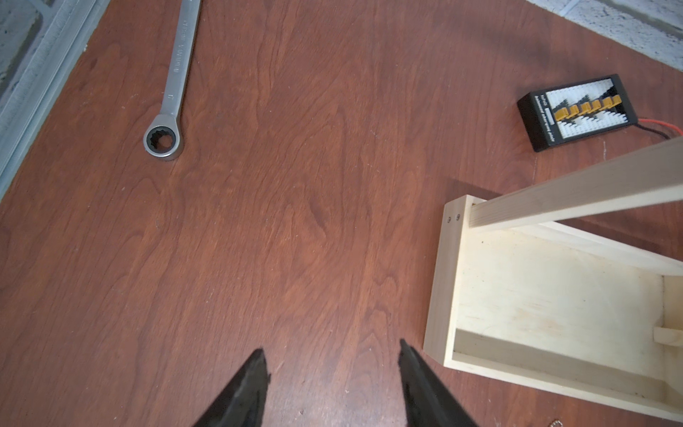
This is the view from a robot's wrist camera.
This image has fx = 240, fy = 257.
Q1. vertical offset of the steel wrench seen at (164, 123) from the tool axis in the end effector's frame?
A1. Up by 61 mm.

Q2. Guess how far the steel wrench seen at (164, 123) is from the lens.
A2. 236 mm.

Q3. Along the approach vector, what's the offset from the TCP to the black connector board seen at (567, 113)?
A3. 252 mm.

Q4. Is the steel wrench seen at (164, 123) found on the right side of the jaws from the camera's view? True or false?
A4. False.

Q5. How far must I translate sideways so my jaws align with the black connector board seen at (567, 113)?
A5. Right by 281 mm.

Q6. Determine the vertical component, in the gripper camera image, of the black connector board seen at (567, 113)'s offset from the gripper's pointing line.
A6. Up by 65 mm.

